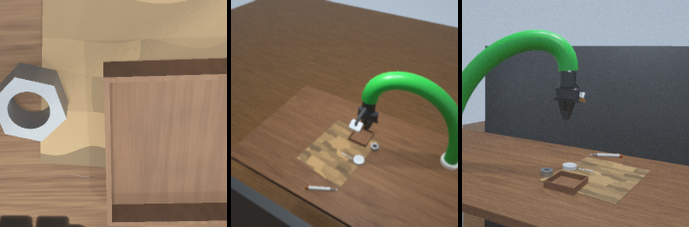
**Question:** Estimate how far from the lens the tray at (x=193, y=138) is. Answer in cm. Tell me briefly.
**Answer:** The tray at (x=193, y=138) sits about 30.3 cm away.

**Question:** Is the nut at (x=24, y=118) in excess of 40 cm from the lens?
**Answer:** no

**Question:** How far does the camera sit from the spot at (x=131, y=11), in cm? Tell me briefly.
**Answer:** The depth is 26.3 cm.

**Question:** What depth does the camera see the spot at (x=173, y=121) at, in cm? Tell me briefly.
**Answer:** That's 29.6 cm.

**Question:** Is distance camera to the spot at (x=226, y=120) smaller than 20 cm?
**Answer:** no

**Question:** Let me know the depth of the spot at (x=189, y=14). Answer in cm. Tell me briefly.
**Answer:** Looks like 26.5 cm.

